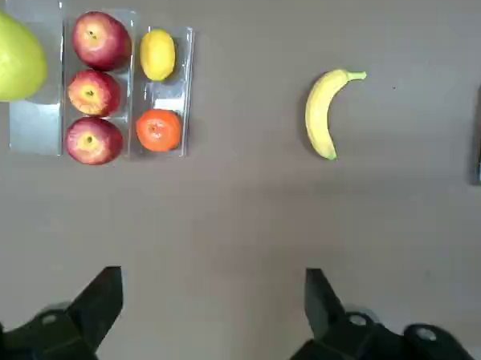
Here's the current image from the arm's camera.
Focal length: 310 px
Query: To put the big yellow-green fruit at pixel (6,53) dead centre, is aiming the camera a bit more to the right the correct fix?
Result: No.
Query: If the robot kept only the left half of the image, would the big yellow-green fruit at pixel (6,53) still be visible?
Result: Yes.
